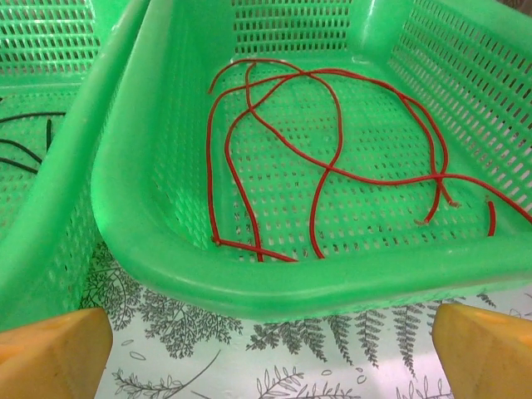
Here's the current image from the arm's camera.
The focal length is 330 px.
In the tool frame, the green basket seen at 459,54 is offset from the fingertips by 0.158 m right, 0.068 m up and 0.220 m forward.
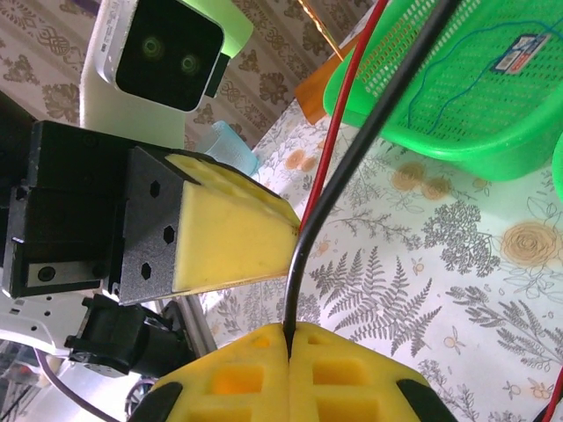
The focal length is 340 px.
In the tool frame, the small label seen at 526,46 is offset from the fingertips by 0.267 m right, 0.078 m up and 0.343 m forward.
